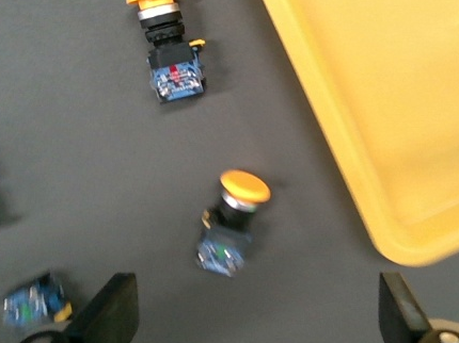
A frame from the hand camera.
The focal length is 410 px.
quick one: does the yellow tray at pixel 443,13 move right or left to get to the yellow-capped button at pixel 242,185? left
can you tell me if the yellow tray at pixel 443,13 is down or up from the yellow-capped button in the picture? up
